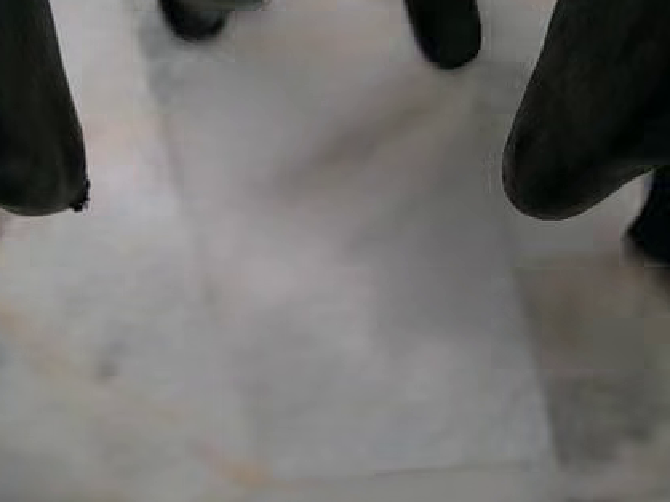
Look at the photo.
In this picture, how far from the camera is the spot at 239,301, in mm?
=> ~631 millimeters.
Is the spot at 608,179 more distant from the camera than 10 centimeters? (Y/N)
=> N.
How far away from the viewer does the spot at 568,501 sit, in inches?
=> ~29.4 inches.
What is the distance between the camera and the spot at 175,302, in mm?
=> ~620 millimeters.
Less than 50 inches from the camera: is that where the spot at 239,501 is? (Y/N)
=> Y.
